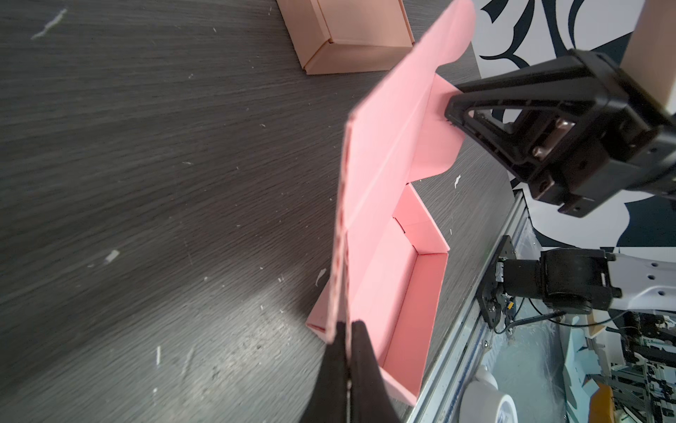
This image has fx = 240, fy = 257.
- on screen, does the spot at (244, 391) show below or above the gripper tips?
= below
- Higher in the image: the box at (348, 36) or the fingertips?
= the box at (348, 36)
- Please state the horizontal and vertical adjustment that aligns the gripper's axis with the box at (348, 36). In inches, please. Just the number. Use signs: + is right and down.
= [0.2, -4.6]
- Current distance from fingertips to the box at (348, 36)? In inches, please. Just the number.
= 8.6
